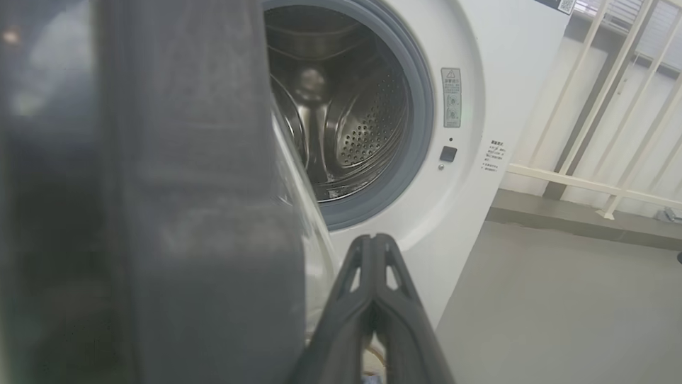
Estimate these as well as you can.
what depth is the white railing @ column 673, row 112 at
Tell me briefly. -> Depth: 53.6 inches.
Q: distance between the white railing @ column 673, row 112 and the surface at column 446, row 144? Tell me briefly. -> Looks like 62.2 inches.
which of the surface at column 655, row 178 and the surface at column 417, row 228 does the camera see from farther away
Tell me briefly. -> the surface at column 655, row 178
